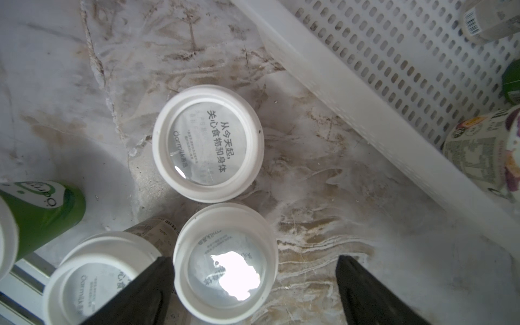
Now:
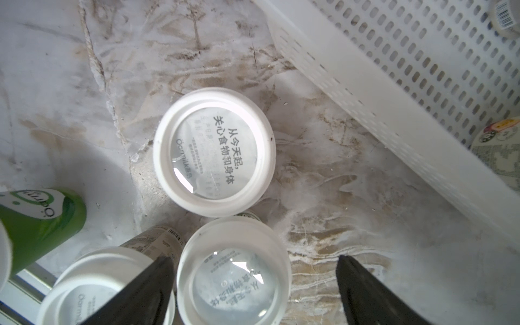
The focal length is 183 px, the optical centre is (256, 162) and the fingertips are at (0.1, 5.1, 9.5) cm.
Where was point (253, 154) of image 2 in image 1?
[243, 145]
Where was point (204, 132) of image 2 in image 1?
[198, 125]
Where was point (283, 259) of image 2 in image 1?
[272, 242]
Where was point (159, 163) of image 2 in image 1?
[158, 151]
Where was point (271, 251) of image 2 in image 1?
[260, 233]
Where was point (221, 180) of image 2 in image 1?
[214, 169]
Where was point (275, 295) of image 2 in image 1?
[263, 274]
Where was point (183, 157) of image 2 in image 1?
[179, 148]
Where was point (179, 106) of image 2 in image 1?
[175, 101]
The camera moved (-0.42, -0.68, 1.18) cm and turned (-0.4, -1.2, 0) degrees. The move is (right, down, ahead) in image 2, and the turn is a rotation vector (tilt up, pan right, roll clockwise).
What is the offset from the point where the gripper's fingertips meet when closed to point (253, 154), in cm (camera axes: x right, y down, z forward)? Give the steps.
Same point in image 1: (243, 145)
Lens distortion: small
Without the rotation = (243, 145) rotated by (0.4, 1.2, 0) degrees = (247, 144)
Disparity in y = 144 − 154 = -10 px
Pixels from centre = 144 − 162 = -18 px
Depth = (focal length × move down − pixels from centre × move ahead) / disparity = (183 × (-0.68) − (-18) × 1.18) / (-10) = (-124.44 − (-21.24)) / (-10) = -103.2 / (-10) = 10.3 cm
Right of the camera = (x − centre x) × depth / focal length = (253 − 256) × 10.3 / 183 = -0.2 cm
Down from the camera = (y − centre y) × depth / focal length = (154 − 162) × 10.3 / 183 = -0.5 cm
From the fingertips = (right, down, depth) − fingertips = (-0.2, -0.5, 10.3) − (0.1, 5.1, 9.5) = (-0.3, -5.6, 0.8) cm
Between the fingers? no
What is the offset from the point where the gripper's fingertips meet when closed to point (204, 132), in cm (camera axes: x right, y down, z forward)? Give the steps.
Same point in image 1: (198, 125)
Lens distortion: small
Without the rotation = (198, 125) rotated by (0.4, 1.2, 0) degrees = (202, 124)
Disparity in y = 124 − 132 = -8 px, too small to triangulate
Estimated depth ≈ 10.5 cm
Right of the camera = (x − centre x) × depth / focal length = (204 − 256) × 10.5 / 183 = -3.0 cm
Down from the camera = (y − centre y) × depth / focal length = (132 − 162) × 10.5 / 183 = -1.7 cm
From the fingertips = (right, down, depth) − fingertips = (-3.0, -1.7, 10.5) − (0.1, 5.1, 9.5) = (-3.1, -6.8, 1.0) cm
Between the fingers? no
